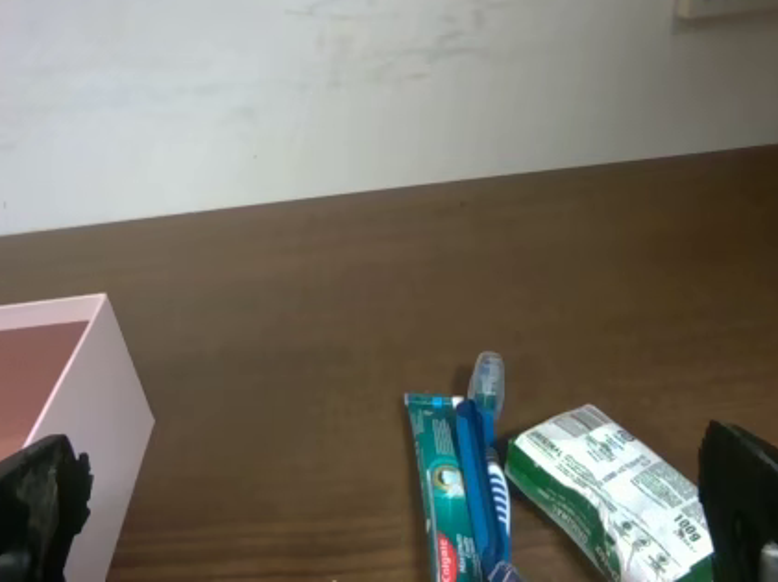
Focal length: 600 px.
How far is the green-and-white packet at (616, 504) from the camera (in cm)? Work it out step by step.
Actual size ≈ 5.1 cm
Edges: (578, 544), (661, 460)
Size in pixels = √((661 − 578)² + (544 − 460)²) = 118 px
Distance = focal length × actual size ÷ size in pixels = 600 × 5.1 ÷ 118 = 25.9 cm
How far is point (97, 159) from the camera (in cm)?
59.6
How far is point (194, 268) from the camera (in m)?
0.52
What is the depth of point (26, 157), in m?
0.59
